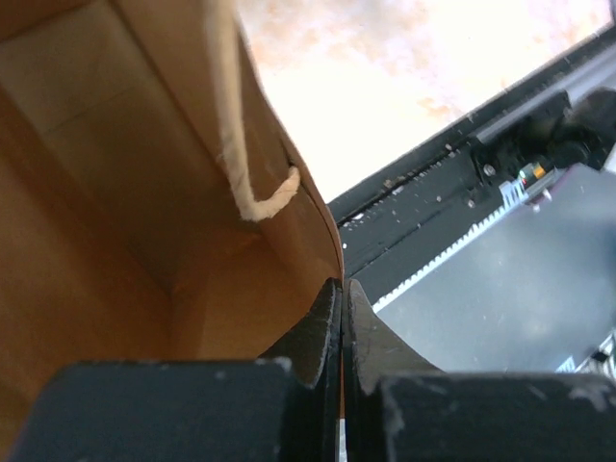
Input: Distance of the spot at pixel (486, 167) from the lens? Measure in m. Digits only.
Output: 0.558
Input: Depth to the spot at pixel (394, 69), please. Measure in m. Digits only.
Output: 0.489
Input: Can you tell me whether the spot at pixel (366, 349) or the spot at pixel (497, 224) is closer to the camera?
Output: spot at pixel (366, 349)
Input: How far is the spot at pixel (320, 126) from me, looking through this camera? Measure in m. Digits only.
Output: 0.469
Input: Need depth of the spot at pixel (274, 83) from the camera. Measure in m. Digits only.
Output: 0.441
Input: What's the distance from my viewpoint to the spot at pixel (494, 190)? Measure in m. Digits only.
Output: 0.576
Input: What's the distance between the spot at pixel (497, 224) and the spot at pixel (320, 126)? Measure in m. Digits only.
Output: 0.313
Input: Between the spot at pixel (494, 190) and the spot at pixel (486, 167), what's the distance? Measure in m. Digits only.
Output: 0.039
